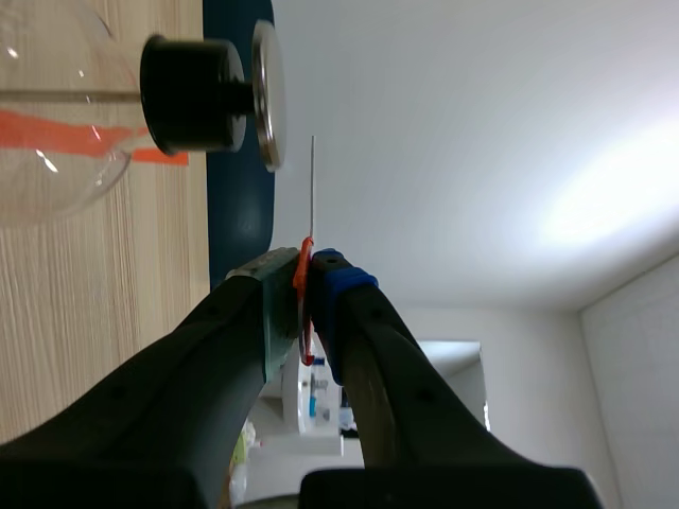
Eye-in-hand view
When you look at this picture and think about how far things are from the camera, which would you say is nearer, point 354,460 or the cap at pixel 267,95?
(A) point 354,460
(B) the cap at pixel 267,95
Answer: B
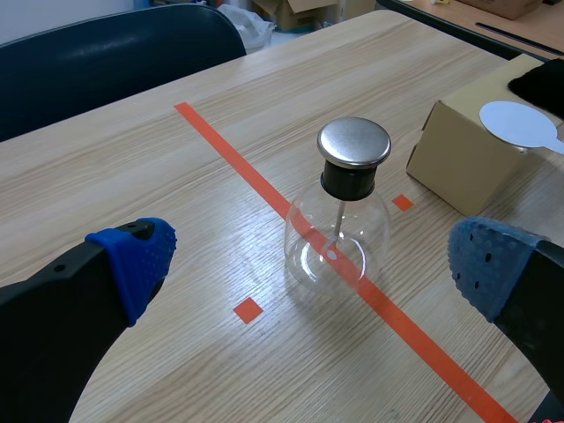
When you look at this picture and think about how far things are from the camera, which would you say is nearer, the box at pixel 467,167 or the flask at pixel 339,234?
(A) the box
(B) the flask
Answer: B
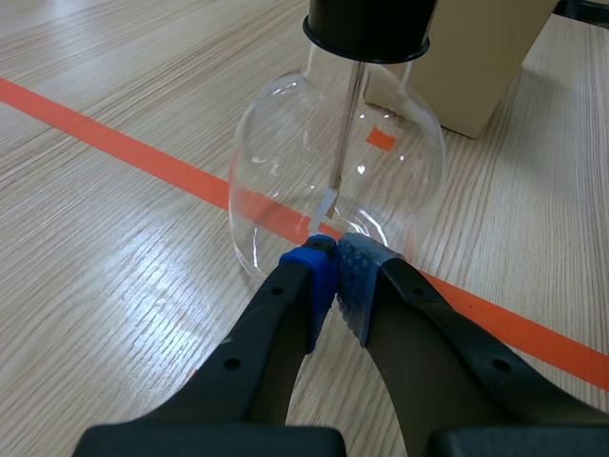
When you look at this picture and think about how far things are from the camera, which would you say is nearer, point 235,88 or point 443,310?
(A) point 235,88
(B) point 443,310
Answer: B
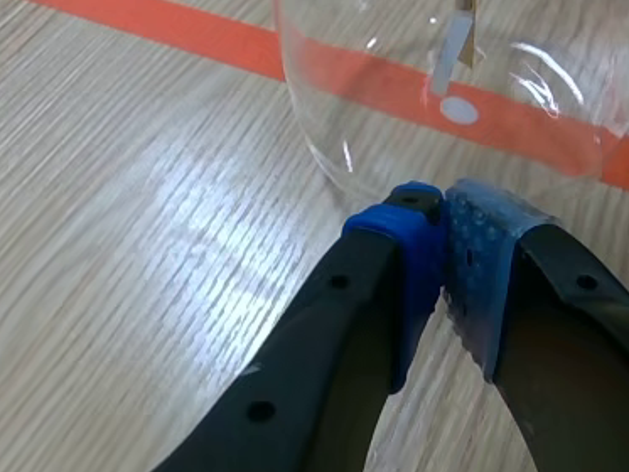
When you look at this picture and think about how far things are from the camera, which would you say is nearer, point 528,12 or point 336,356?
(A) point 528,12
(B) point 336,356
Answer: B
